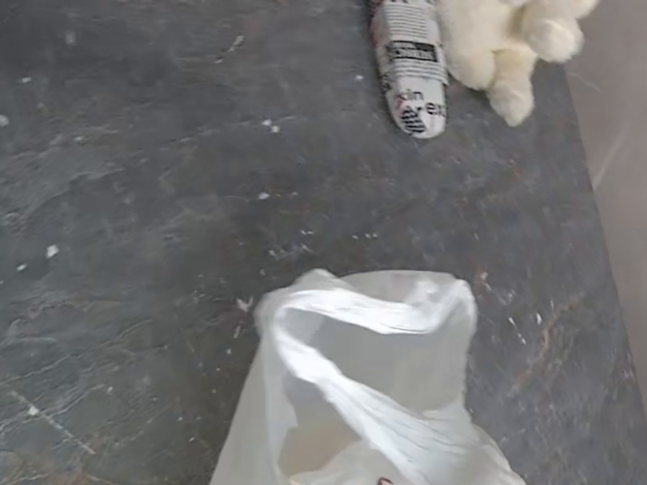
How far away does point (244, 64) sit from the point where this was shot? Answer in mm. 483 mm
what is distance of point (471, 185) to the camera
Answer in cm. 60.4 cm
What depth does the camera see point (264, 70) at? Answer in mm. 491 mm
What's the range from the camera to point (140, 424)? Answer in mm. 374 mm
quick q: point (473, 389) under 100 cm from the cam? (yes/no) yes
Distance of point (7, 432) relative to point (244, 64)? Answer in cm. 27.2 cm
